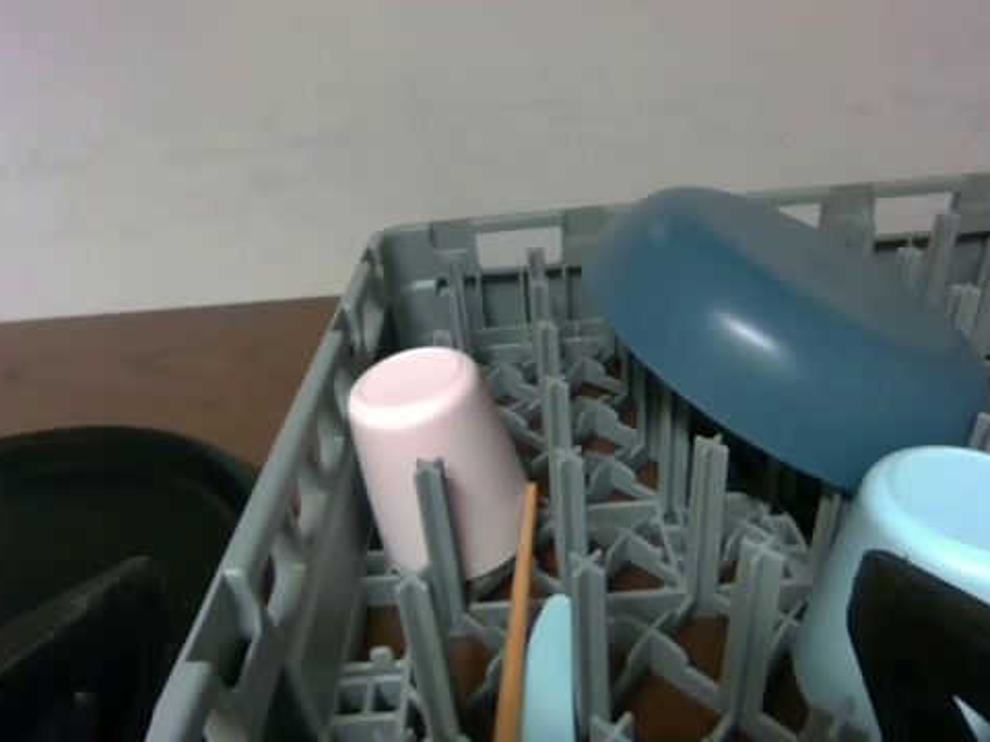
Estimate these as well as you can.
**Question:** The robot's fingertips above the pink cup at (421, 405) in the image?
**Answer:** No.

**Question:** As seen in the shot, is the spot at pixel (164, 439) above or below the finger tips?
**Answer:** Above.

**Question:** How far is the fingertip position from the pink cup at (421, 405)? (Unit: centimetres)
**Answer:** 17 centimetres.

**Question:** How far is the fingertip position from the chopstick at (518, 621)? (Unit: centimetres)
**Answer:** 16 centimetres.

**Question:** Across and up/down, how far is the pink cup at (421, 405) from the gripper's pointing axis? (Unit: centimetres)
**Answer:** Left: 4 centimetres; down: 5 centimetres.

